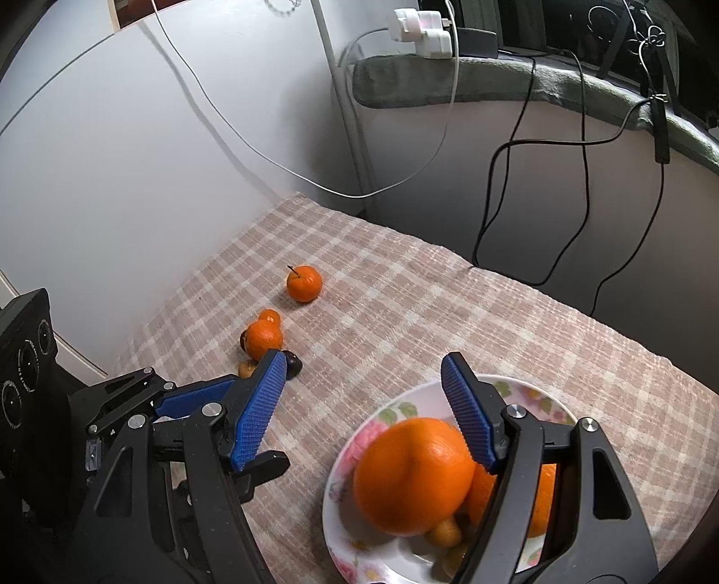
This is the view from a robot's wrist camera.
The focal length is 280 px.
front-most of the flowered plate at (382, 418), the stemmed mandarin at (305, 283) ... flowered plate
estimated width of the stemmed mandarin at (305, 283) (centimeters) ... 4
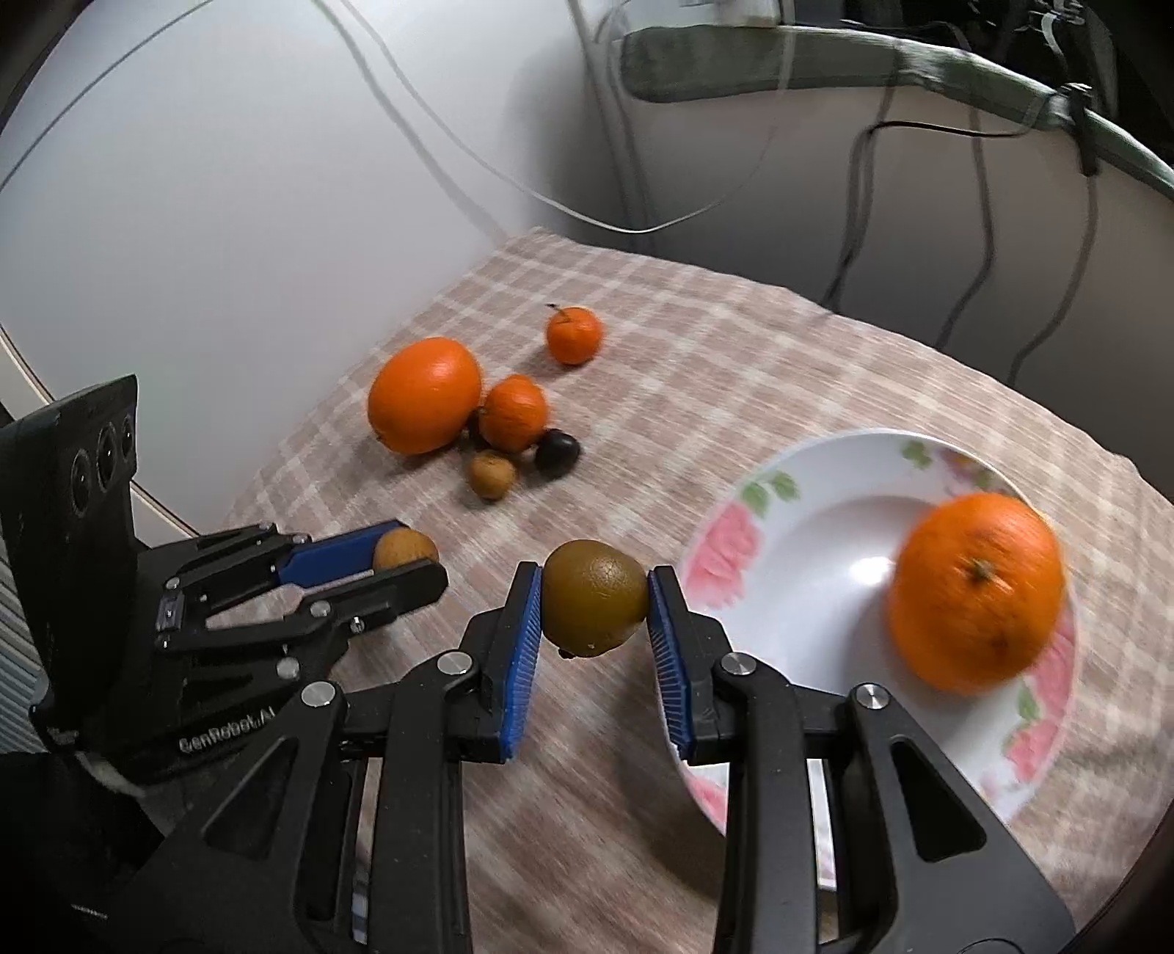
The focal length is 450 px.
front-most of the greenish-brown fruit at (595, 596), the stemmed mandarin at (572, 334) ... greenish-brown fruit
